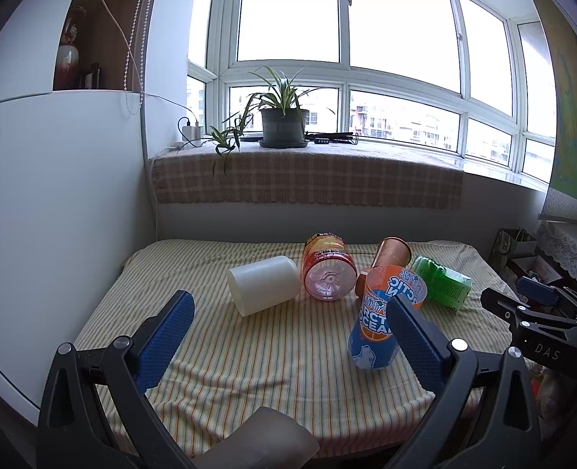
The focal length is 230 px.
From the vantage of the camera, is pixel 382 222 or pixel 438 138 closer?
pixel 382 222

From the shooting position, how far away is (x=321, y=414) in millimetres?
196

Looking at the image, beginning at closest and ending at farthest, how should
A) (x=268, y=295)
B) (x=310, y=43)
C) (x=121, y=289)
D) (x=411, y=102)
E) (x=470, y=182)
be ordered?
(x=268, y=295) → (x=121, y=289) → (x=470, y=182) → (x=310, y=43) → (x=411, y=102)

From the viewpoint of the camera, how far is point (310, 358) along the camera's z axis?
26.9 centimetres

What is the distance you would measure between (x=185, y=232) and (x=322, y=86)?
3.541ft

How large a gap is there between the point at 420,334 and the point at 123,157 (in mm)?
638

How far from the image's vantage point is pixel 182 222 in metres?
0.627

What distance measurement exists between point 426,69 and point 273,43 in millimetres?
998

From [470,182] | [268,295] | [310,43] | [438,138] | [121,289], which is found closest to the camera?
[268,295]

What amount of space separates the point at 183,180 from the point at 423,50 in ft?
5.366

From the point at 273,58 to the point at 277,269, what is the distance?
1266 millimetres

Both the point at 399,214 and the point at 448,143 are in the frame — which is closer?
the point at 399,214

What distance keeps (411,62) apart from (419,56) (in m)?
0.103

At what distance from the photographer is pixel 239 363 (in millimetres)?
258

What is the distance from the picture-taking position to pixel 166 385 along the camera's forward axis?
0.687 ft

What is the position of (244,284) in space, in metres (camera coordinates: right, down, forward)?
(-0.060, 0.068, 0.306)

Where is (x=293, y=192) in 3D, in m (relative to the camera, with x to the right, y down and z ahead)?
(0.012, -0.107, 0.593)

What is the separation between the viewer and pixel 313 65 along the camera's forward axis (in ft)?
3.463

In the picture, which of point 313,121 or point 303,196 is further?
point 313,121

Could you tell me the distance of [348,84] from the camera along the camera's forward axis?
3.606ft

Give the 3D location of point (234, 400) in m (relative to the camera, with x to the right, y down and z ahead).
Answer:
(-0.060, 0.186, 0.208)

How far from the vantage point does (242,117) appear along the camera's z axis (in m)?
0.512

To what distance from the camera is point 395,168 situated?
1.842ft
